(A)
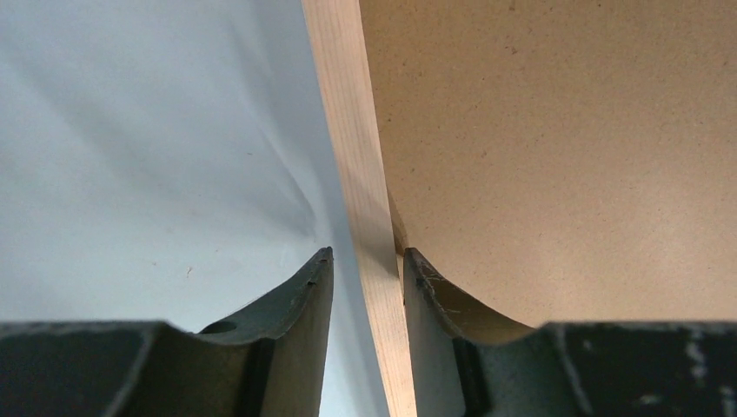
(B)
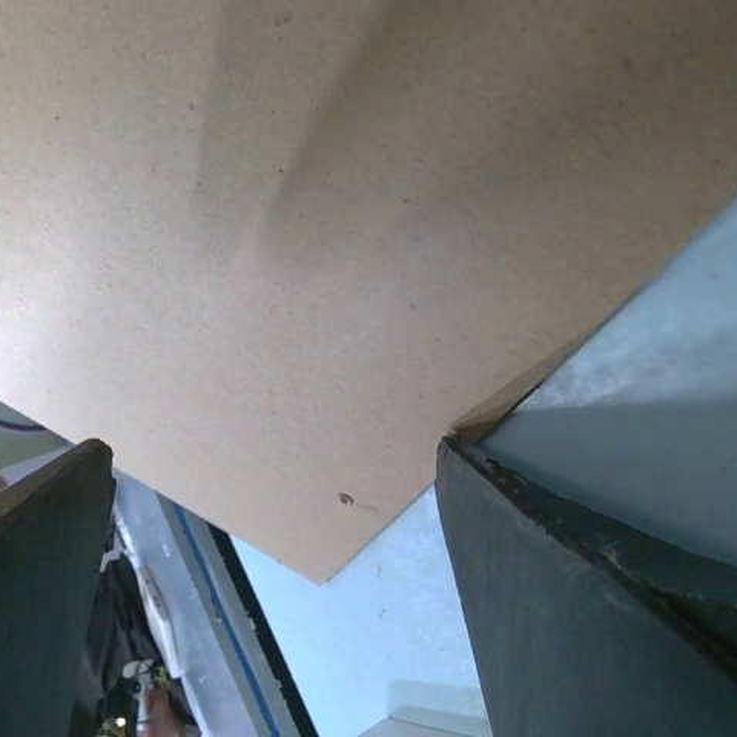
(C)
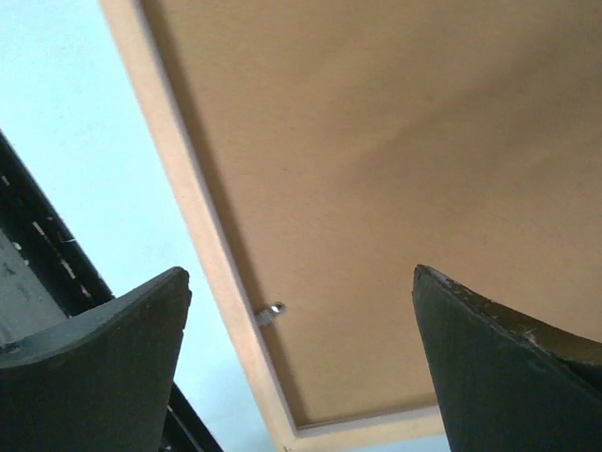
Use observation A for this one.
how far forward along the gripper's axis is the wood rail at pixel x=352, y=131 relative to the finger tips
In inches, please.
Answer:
The wood rail at pixel x=352, y=131: 0.9 in.
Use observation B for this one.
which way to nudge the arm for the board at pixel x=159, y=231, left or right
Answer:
Easy: left.
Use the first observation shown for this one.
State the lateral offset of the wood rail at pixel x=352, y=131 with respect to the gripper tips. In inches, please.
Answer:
0.2 in left, more or less.
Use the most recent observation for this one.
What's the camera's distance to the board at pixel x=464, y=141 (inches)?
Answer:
Its depth is about 7.8 in.
